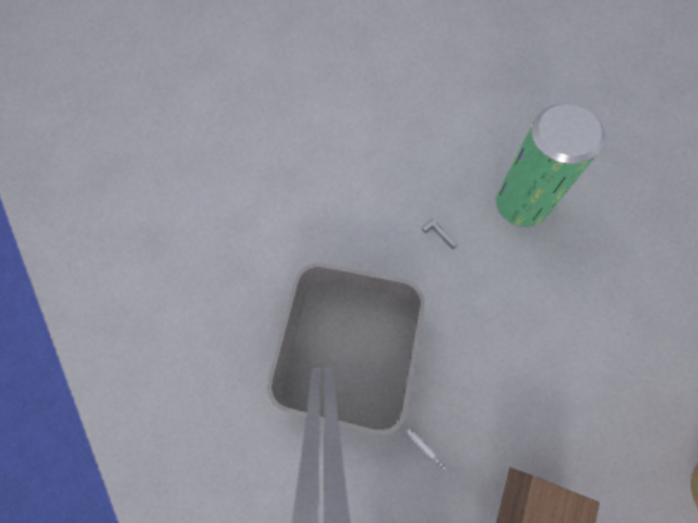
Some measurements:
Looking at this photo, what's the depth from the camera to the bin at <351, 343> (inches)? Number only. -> 18.0
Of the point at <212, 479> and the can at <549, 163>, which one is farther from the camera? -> point at <212, 479>
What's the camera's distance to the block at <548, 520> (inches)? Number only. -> 13.6
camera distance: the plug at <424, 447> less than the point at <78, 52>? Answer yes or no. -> yes
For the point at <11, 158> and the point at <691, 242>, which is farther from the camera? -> point at <11, 158>
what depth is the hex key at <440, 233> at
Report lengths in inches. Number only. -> 18.9
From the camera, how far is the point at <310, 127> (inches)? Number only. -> 21.1
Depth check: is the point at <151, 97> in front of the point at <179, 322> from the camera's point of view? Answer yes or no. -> no
